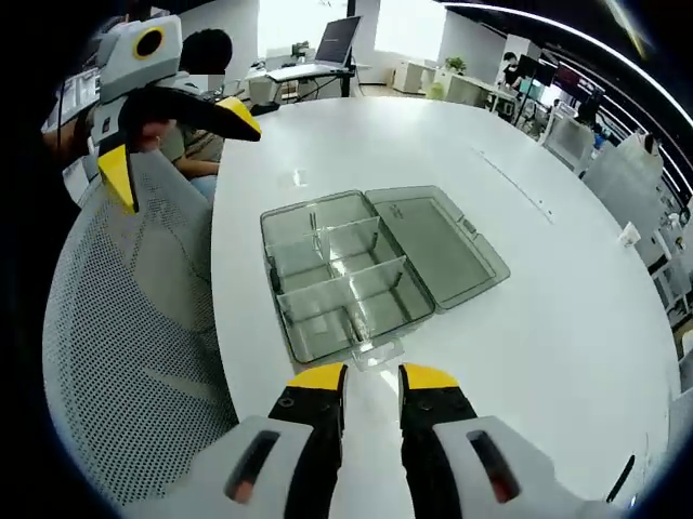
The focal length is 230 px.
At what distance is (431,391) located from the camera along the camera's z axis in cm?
7.8

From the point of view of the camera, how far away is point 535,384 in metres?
0.17

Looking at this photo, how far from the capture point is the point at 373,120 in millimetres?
527

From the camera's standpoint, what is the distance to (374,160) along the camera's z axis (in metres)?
0.39

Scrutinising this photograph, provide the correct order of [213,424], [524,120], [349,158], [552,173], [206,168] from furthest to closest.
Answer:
[524,120], [206,168], [552,173], [349,158], [213,424]

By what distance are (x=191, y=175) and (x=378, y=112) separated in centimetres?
75.4

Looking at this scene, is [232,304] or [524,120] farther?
[524,120]

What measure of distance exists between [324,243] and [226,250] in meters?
0.14

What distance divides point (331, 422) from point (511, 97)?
4577 millimetres

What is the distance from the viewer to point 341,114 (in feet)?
1.79

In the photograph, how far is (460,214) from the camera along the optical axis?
275 mm

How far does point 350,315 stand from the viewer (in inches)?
8.52

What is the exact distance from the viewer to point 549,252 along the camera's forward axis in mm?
296

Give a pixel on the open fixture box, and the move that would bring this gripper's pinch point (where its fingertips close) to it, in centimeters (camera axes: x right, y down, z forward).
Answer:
(357,276), offset (-1.7, -4.5, 5.9)

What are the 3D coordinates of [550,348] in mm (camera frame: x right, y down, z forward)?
(230, 106, 199)

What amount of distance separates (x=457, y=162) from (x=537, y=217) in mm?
203

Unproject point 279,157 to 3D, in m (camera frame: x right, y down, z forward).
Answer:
(-0.163, -0.204, 0.382)

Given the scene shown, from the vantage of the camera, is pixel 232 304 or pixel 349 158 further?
pixel 349 158
